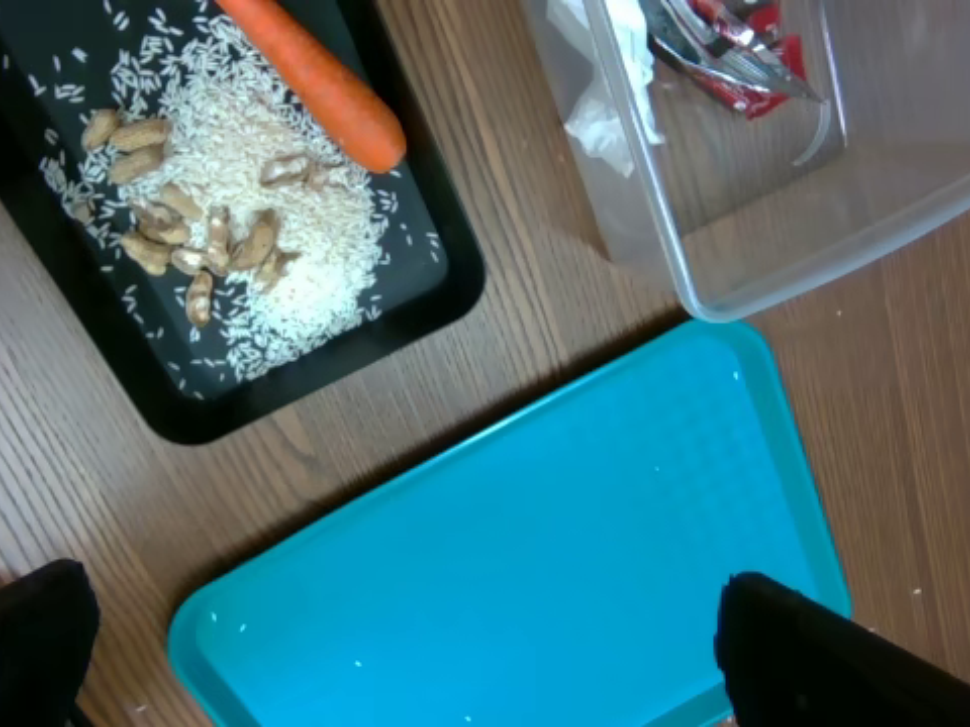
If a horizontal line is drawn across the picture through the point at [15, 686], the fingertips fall above it.
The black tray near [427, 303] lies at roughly 14 inches from the camera.
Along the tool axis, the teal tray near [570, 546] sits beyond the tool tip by 10 inches.
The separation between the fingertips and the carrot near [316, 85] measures 11 inches.
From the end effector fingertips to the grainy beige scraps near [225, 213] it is 11 inches.
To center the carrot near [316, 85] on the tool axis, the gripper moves 2 inches left and 2 inches up.
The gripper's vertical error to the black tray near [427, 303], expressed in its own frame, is 2 inches down.
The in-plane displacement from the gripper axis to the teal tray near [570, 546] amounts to 4 inches right and 9 inches down.
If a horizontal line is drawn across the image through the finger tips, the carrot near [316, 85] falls above it.
